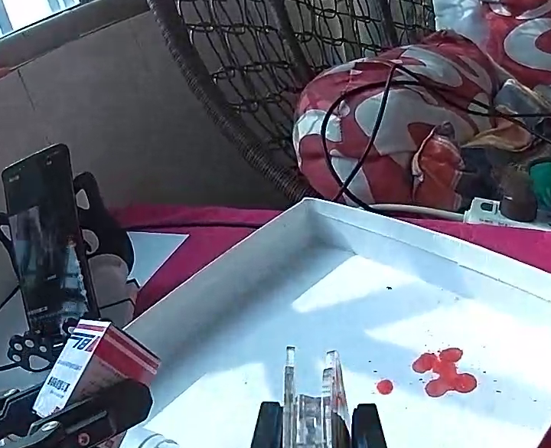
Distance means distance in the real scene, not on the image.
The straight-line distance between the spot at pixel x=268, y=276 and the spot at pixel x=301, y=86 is 13 inches.
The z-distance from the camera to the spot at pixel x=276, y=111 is 22 inches.
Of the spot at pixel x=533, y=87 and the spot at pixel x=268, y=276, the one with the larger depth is the spot at pixel x=533, y=87.
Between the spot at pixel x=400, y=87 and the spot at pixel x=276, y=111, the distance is 6 inches.
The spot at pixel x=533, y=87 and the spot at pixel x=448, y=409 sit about 22 inches from each other.
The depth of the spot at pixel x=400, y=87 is 18 inches.
